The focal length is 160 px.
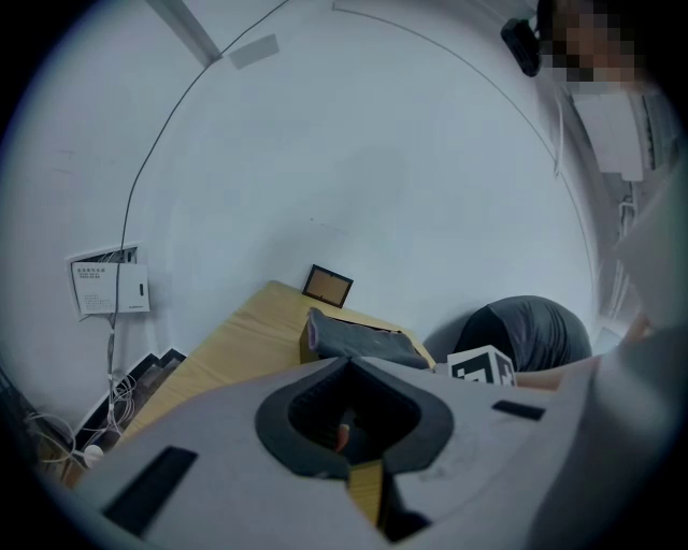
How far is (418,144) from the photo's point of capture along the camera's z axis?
0.455 m

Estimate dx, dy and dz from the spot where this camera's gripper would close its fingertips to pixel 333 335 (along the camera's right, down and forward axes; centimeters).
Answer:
(-2.8, 4.6, 14.5)

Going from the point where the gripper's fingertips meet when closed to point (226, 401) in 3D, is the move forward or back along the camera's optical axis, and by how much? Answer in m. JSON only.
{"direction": "back", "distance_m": 0.061}

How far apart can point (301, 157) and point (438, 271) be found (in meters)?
0.635

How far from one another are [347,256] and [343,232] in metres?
0.081

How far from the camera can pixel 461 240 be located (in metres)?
0.555

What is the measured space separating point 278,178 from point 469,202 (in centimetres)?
70.6

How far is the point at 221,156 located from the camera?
1.357 feet

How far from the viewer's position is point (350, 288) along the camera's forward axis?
1.884 feet

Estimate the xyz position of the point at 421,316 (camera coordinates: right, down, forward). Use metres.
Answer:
(0.314, 0.172, 0.627)

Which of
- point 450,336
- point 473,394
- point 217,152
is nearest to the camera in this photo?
point 473,394

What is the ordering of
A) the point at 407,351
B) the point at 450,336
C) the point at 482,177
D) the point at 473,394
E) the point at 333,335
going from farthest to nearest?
the point at 450,336
the point at 482,177
the point at 407,351
the point at 333,335
the point at 473,394

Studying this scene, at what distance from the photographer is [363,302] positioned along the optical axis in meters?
0.592

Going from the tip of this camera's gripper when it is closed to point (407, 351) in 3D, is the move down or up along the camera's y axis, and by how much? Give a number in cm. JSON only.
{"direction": "down", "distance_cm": 10.5}

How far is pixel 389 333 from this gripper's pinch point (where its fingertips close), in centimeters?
27.9

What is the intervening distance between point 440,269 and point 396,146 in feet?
1.561

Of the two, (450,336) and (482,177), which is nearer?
(482,177)

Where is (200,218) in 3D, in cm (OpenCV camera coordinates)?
(-53.9, -21.0, 46.2)

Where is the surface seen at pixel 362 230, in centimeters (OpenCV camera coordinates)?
(5.5, -14.9, 52.5)

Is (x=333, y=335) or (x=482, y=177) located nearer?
(x=333, y=335)

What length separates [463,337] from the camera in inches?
21.69

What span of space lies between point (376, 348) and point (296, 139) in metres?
0.642

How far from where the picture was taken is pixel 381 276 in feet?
1.872

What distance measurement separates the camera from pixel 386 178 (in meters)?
0.484

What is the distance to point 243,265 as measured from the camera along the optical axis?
0.524 metres

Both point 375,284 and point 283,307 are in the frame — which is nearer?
point 283,307

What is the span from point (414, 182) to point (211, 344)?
0.692 m
